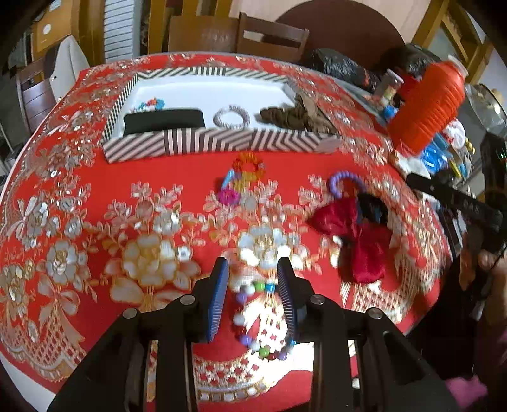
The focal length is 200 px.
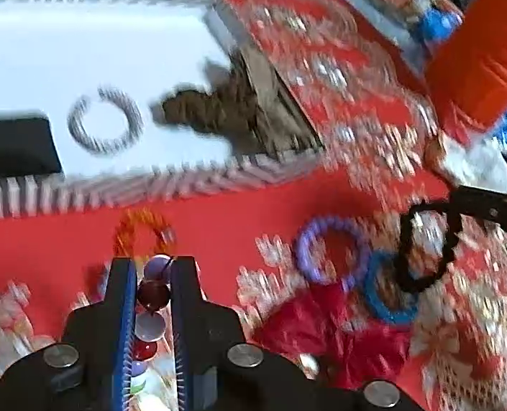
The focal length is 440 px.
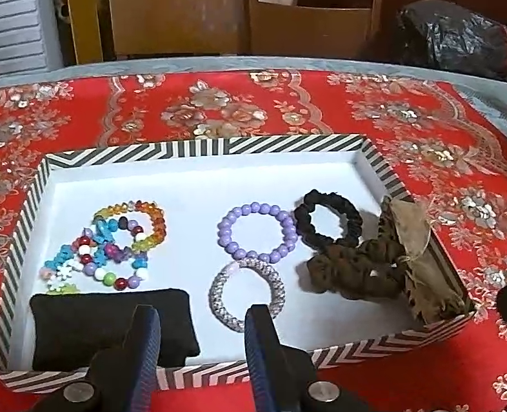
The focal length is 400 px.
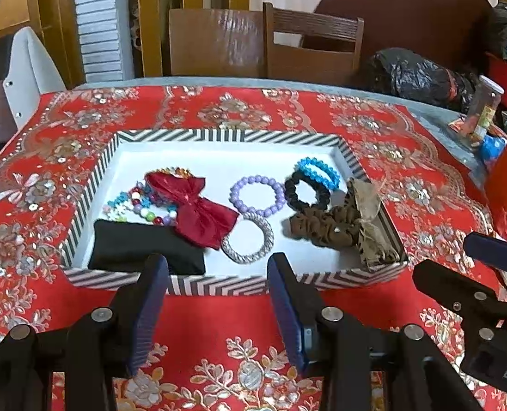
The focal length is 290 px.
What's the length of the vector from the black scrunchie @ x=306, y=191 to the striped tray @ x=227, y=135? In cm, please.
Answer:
Approximately 13.3 centimeters.
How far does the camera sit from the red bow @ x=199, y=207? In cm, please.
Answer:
Approximately 28.4 centimeters.
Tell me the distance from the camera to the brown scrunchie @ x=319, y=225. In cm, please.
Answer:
Approximately 29.8 centimeters.
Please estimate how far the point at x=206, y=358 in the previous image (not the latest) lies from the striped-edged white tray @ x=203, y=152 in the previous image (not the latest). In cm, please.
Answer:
Approximately 20.6 centimeters.
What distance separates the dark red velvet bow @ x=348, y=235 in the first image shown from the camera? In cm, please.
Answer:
Approximately 20.1 centimeters.
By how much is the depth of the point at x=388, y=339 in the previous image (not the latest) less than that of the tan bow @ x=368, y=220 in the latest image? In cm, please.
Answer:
5.7 centimeters.
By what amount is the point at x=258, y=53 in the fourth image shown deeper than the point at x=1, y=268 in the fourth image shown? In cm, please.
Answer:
Approximately 71.7 centimeters.
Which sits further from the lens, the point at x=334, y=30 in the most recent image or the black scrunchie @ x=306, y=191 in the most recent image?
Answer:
The point at x=334, y=30 in the most recent image.
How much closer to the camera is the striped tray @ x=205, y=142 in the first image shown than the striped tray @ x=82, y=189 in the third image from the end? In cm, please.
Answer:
3.6 centimeters.
